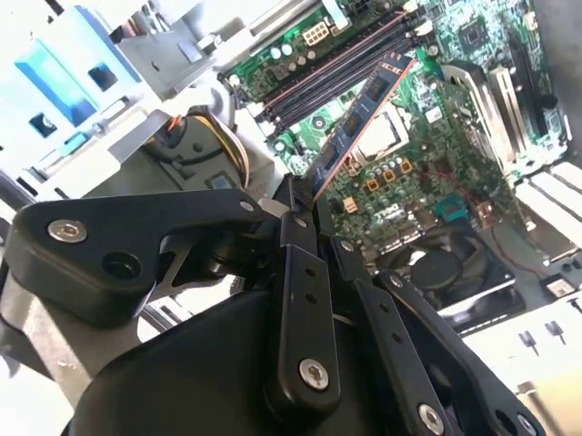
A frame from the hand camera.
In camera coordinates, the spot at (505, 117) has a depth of 13 inches.
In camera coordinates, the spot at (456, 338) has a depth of 4 inches.
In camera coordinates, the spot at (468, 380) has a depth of 3 inches.
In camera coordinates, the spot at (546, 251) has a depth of 12 inches.
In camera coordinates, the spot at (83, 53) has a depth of 6 inches.
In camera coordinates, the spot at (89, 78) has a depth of 7 inches.
